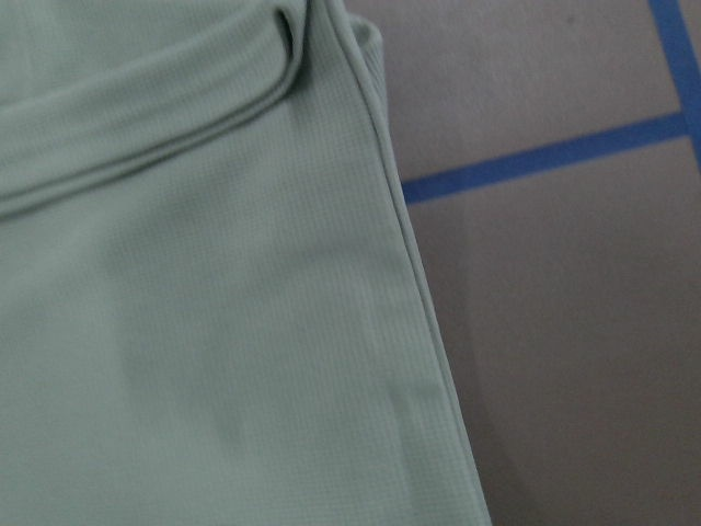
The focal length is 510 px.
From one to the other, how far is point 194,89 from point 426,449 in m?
0.17

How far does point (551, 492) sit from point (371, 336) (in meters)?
0.09

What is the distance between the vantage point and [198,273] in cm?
20.9

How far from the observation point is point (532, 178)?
0.641 ft

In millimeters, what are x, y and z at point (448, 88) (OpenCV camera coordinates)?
(39, -70, 204)

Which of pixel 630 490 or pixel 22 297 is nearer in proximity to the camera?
pixel 630 490

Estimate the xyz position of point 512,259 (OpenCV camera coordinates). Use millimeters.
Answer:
(61, -1, 194)

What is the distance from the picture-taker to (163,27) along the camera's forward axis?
22.3 cm

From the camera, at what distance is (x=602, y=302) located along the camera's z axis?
7.39 inches

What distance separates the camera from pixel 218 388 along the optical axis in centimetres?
20.4

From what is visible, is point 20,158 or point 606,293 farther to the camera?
point 20,158

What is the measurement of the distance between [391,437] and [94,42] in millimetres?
214

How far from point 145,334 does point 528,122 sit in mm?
177

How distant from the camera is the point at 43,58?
0.23 m

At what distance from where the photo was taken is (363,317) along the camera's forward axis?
0.636ft

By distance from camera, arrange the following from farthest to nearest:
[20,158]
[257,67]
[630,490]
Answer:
[20,158], [257,67], [630,490]

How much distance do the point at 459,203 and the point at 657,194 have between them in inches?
2.84

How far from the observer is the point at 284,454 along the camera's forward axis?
197mm

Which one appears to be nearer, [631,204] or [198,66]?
[631,204]

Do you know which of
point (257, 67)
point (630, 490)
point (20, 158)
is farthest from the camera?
point (20, 158)

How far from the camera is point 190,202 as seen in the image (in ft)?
0.69

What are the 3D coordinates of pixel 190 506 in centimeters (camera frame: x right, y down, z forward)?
(-6.5, 9.8, 20.2)

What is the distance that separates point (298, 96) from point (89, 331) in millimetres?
131
